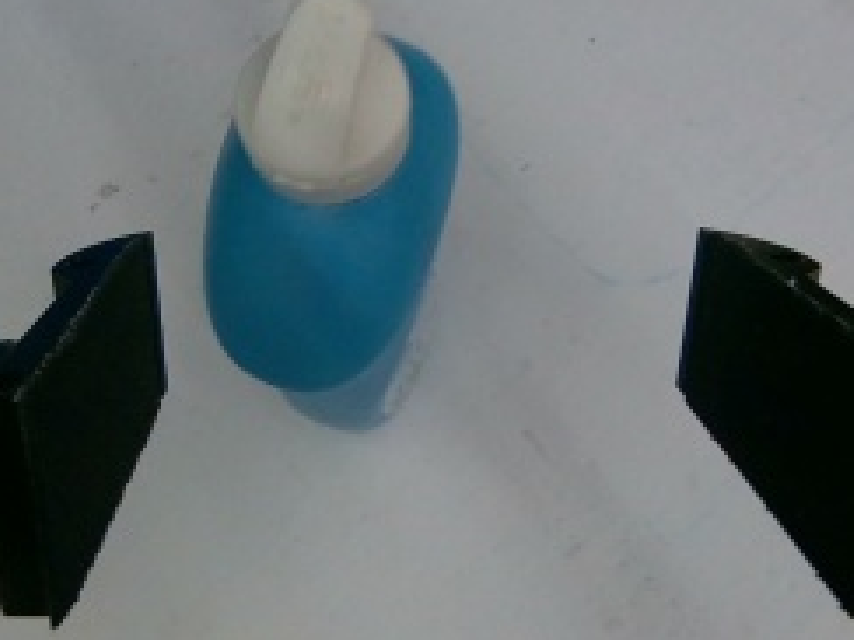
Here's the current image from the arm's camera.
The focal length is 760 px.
width of the blue bottle at (334, 173) in scene - 49 millimeters
